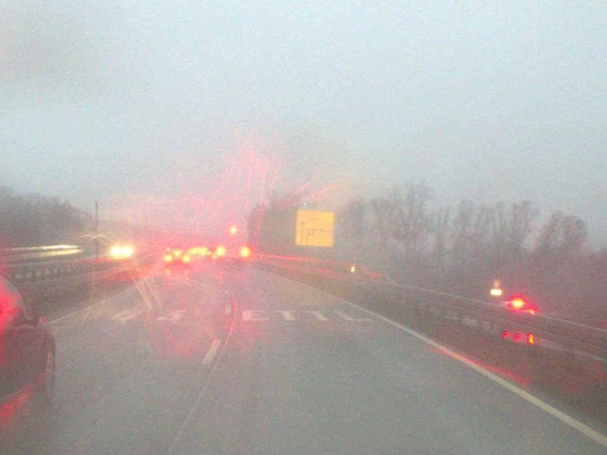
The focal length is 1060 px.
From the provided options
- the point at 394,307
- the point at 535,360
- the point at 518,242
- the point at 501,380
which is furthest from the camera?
the point at 518,242

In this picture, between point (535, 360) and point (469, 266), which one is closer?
point (535, 360)

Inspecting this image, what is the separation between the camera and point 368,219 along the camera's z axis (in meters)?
69.4

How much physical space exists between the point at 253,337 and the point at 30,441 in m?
61.1

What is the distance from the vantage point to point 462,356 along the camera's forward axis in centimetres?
1623

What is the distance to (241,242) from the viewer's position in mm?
69365

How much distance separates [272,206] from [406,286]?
1015cm

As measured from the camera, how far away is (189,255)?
75.5 m

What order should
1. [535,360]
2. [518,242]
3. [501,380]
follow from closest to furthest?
1. [501,380]
2. [535,360]
3. [518,242]

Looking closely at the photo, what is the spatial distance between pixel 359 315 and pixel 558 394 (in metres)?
57.7

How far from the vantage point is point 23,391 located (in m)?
9.67

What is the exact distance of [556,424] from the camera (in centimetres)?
989

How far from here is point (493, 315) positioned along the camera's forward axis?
74882 millimetres

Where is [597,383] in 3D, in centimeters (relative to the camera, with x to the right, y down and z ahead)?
(347, 175, 1238)

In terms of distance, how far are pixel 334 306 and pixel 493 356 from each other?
54.0 metres

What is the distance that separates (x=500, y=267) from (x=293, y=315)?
16.0 meters

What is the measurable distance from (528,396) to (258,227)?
5795 centimetres

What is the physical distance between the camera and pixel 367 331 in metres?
69.0

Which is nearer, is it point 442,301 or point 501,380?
point 501,380

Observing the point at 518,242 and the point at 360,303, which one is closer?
the point at 360,303

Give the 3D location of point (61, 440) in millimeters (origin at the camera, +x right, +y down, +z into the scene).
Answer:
(-2000, 1678, 8776)

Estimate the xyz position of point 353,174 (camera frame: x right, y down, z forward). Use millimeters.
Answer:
(3260, -3289, 69431)

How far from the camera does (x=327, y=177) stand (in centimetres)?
6948
